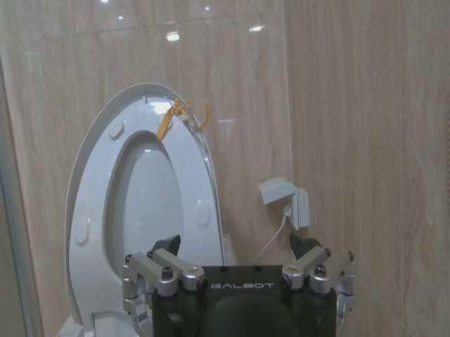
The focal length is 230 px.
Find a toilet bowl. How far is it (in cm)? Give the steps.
Position in the image: (139, 191)
Opposite edges: (66, 215), (218, 203)
Size in pixels = √((218 − 66)² + (215 − 203)²) = 152 px
True size ≈ 36.6 cm
Distance from the camera = focal length × true size / size in pixels = 230 × 36.6 / 152 = 55.4 cm
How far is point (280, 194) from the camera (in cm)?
75.1
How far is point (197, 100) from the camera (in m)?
0.859
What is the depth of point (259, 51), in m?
0.852
